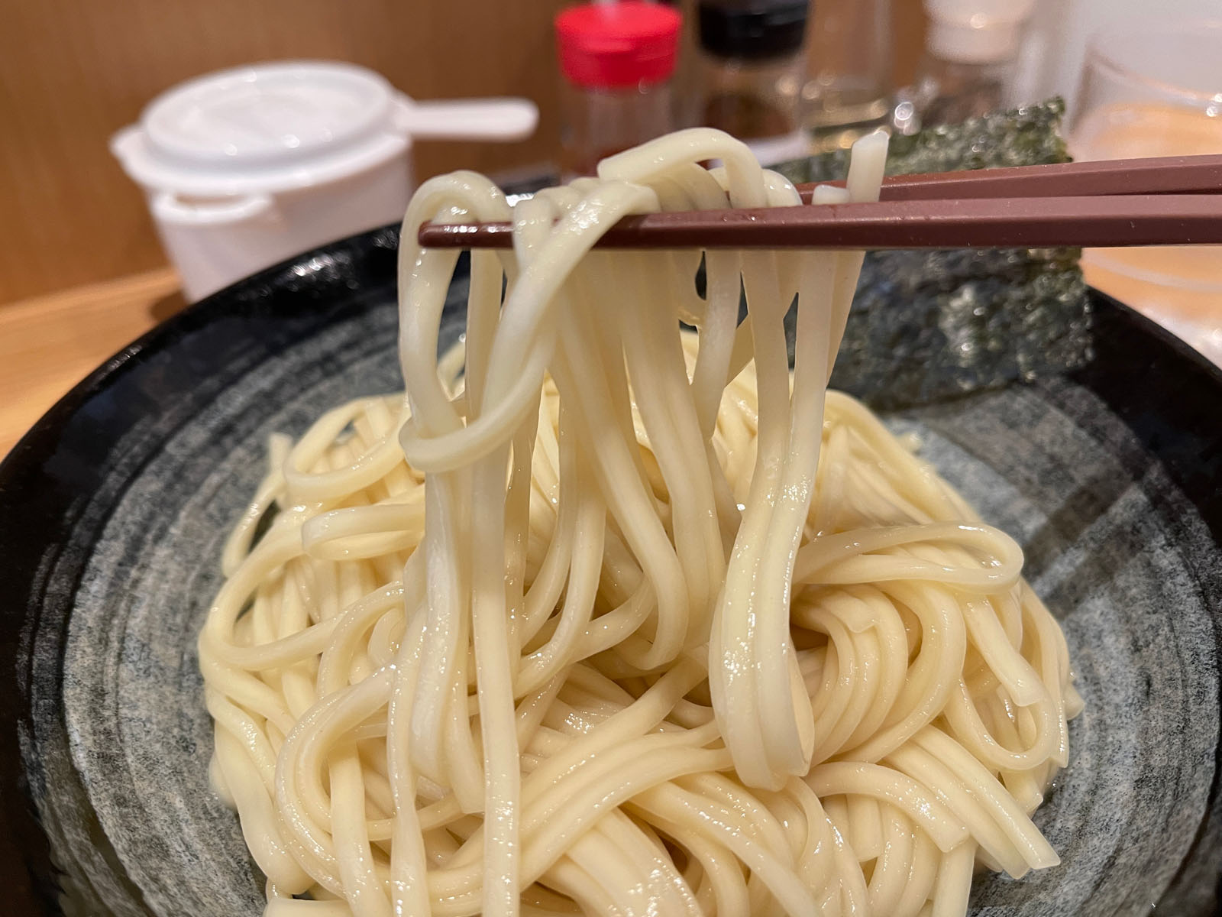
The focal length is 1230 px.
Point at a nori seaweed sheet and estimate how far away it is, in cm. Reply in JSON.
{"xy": [959, 287], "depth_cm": 27.6}
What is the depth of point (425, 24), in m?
0.363
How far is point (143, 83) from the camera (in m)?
0.342
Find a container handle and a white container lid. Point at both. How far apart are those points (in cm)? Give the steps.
Container handle: pixel (468, 119), depth ≈ 32.9 cm
White container lid: pixel (266, 131), depth ≈ 30.7 cm
Difference in the image plane ≈ 4.9 cm
Depth difference = 32.9 - 30.7 = 2.2 cm
Total distance = sqrt(difference in the image plane^2 + depth difference^2) = sqrt(4.9^2 + 2.2^2) = 5.4 cm
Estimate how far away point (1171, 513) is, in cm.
22.7
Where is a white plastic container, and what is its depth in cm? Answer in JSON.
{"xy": [286, 160], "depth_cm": 30.0}
